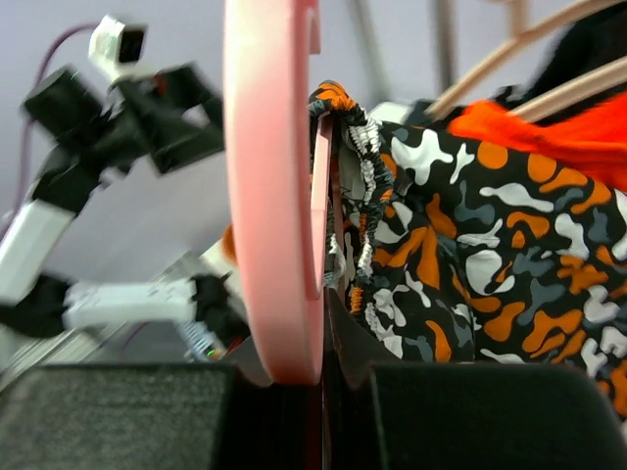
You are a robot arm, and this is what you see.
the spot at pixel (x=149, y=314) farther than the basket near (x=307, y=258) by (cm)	no basket visible
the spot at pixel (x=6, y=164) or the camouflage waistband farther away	spot at pixel (x=6, y=164)
